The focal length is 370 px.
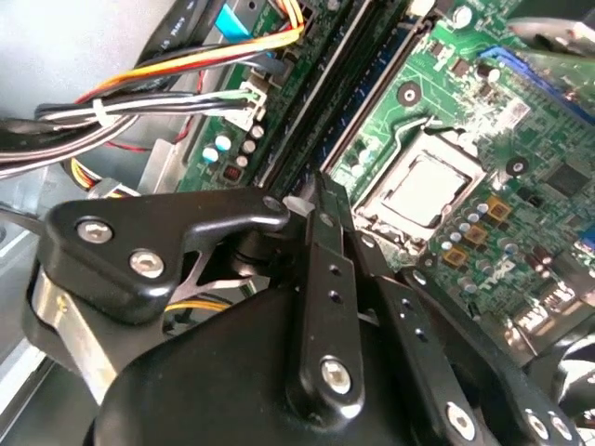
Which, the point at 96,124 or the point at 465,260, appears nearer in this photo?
the point at 96,124

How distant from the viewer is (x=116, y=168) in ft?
0.702

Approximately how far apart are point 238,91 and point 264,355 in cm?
11.3

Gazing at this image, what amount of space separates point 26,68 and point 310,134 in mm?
150

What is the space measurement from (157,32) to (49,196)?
96mm

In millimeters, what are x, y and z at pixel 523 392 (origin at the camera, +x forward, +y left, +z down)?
(89, -55, 42)

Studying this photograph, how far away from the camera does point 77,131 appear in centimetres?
13.6

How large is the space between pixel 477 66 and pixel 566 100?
0.047m

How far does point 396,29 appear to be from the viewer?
6.03 inches

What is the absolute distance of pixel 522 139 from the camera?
0.190 m

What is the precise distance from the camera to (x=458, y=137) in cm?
18.7

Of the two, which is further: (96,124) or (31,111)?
(31,111)

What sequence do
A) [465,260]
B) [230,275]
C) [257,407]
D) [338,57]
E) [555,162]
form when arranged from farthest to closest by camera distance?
1. [465,260]
2. [555,162]
3. [338,57]
4. [230,275]
5. [257,407]

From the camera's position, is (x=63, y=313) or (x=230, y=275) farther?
(x=230, y=275)

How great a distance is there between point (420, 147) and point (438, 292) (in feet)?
0.309

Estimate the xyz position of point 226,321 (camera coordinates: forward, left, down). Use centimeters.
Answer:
(7.6, 1.5, 2.1)

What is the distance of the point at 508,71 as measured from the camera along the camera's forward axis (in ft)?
0.568

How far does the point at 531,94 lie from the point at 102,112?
0.629ft

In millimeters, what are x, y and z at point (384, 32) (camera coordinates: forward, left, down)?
(156, -38, -80)

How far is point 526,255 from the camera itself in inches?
8.95

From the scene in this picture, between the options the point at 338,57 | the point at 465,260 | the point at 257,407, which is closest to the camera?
the point at 257,407

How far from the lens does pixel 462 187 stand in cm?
20.0

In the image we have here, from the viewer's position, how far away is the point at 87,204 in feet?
0.270
